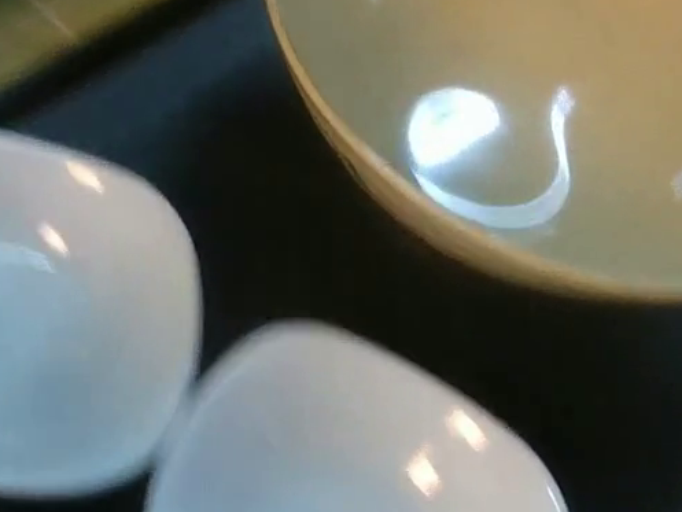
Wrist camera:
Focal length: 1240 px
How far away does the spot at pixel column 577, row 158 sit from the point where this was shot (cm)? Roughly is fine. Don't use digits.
Fifty-two centimetres

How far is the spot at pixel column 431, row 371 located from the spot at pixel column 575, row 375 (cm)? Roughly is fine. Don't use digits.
Six centimetres

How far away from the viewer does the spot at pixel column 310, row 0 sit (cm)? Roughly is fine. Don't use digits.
Forty-seven centimetres

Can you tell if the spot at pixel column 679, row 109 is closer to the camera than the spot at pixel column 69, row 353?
No

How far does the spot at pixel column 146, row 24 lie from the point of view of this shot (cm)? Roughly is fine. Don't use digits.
Fifty-one centimetres

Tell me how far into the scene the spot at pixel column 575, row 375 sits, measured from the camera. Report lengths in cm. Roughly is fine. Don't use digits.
Forty-eight centimetres

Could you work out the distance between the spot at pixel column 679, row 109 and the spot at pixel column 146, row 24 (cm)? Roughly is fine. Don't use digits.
Twenty-two centimetres

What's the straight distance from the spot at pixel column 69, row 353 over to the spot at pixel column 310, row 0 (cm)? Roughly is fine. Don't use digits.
Sixteen centimetres

